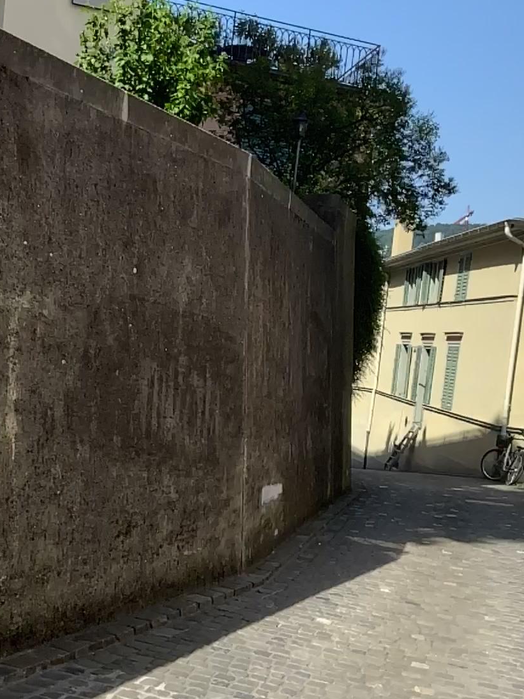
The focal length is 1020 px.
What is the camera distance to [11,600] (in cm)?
427

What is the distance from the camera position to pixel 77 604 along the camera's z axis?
4738 mm

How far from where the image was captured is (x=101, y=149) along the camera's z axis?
500 cm

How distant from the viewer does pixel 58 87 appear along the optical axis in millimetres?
4705
